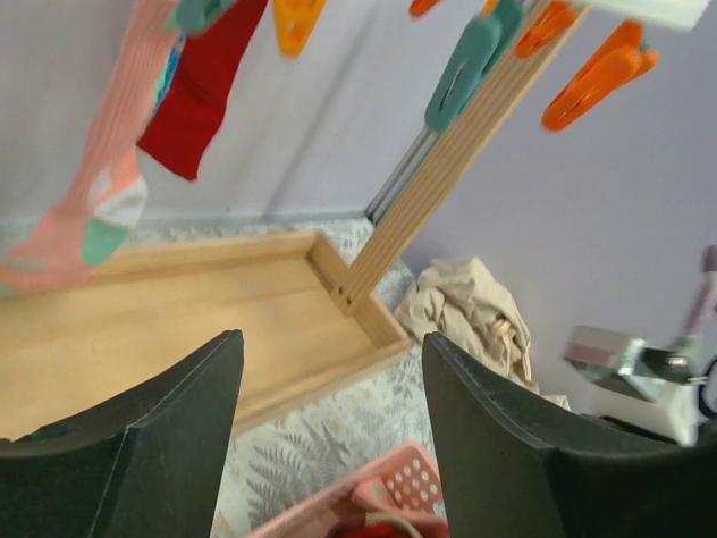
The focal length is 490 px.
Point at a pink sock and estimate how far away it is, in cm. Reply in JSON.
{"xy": [82, 229], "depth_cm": 37.5}
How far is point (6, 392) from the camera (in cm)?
42.3
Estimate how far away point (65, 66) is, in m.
0.470
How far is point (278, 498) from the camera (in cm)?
48.8
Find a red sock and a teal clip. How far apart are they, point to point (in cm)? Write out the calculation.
Red sock: at (186, 124), depth ≈ 46.2 cm
Teal clip: at (489, 33), depth ≈ 19.3 cm
Gap across the image ≈ 21.2 cm
Depth gap = 46.2 - 19.3 = 26.9 cm
Total distance = √(gap across the image² + depth gap²) = √(21.2² + 26.9²) = 34.2 cm
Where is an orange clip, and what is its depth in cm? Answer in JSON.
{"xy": [623, 59], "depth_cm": 22.4}
